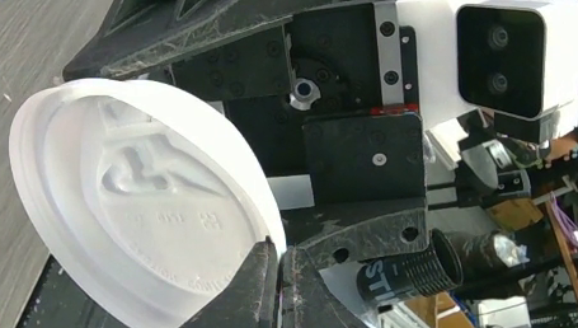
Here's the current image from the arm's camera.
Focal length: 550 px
**Question:** Out of point 47,155 and point 512,324, which one is the farther away?
**Answer:** point 512,324

**Question:** Tell me whether point 548,301 is closer to the camera than point 313,43. (Y/N)
**Answer:** N

**Question:** Give me the range from the camera to point 42,106. Use centimeters.
**Answer:** 14

**Question:** Compute the norm of the vector from point 92,162 to point 42,106. Use centimeters.
**Answer:** 2

**Question:** Going by depth from the camera, is point 92,162 the nearer one relative to point 241,296? (Y/N)
**Answer:** N

